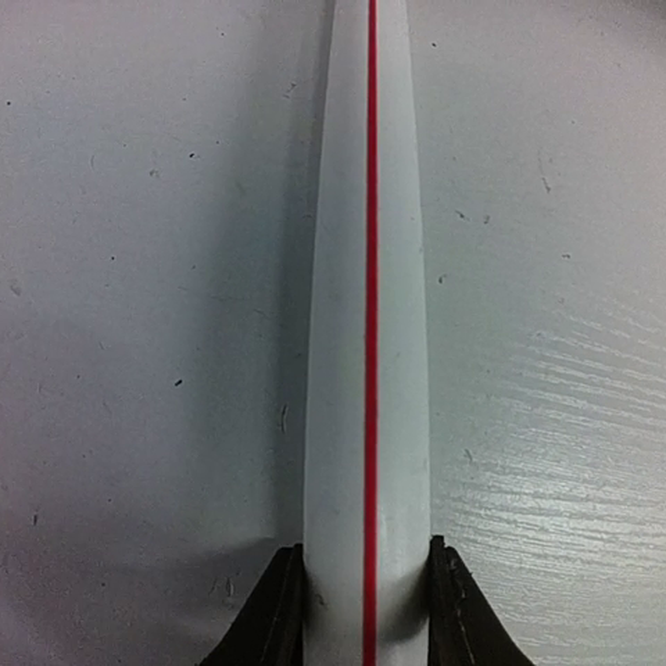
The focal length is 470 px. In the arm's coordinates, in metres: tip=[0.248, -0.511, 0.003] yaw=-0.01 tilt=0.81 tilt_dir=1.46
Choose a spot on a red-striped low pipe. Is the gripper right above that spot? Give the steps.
Red-striped low pipe: pixel (365, 537)
Going straight down, the gripper lands at: (371, 561)
Offset right in the picture ~ -0.002 m
Offset up in the picture ~ 0.007 m
Picture right, in the arm's axes = (cos(yaw), sin(yaw)) = (cos(-0.01), sin(-0.01)) = (1.000, -0.010)
Picture up, in the arm's axes = (-sin(yaw), cos(yaw)) = (0.010, 1.000)
Move = offset right * picture right + offset up * picture up = -0.002 * (1.000, -0.010) + 0.007 * (0.010, 1.000) = (-0.002, 0.007) m
Target = tip + move = (0.248, -0.511) + (-0.002, 0.007) = (0.246, -0.504) m
Distance to move = sqrt((-0.002)**2 + 0.007**2) = 0.007 m
Lined up (within 0.02 m)? 0.007 < 0.02, so yes
